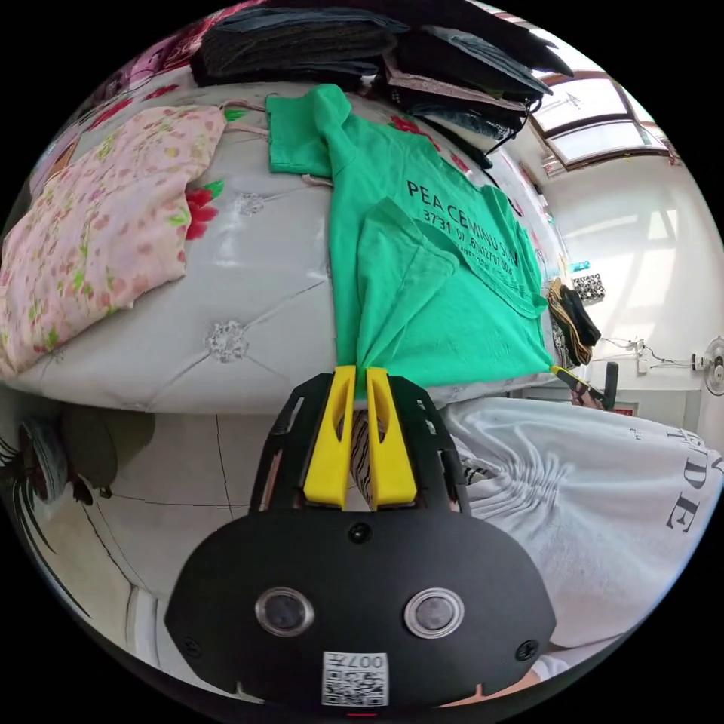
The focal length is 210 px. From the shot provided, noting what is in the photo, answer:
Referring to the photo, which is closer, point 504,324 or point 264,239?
point 264,239

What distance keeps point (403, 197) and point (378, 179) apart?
0.049 m

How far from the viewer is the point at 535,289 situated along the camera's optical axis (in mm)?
478

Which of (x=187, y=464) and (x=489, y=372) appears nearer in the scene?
(x=489, y=372)

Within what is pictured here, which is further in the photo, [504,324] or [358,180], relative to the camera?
[504,324]

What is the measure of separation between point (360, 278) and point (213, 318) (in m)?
0.139

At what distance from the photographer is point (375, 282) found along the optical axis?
19.6 cm

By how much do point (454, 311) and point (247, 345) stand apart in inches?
9.96

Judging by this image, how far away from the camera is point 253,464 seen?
887 millimetres

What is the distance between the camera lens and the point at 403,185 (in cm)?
26.1

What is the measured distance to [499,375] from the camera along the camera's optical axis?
328 mm

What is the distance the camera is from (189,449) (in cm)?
73.5

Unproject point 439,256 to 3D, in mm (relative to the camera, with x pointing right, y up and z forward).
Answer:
(89, 131, 221)

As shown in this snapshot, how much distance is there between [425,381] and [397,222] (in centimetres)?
18.7

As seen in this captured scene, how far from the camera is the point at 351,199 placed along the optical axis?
20.1 cm

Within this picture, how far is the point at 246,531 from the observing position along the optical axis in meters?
0.043

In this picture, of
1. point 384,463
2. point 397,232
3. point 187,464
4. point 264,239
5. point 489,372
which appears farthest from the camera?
point 187,464

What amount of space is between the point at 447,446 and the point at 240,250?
0.215 meters

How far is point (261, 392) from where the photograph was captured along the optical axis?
0.566 feet

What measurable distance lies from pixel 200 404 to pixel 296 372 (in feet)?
0.307

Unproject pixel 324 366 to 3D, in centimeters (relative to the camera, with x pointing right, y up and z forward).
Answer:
(-3.6, 0.2, 19.2)

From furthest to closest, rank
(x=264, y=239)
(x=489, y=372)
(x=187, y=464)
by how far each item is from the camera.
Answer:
1. (x=187, y=464)
2. (x=489, y=372)
3. (x=264, y=239)

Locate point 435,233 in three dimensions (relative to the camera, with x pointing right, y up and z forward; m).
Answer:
(0.106, 0.198, 0.267)
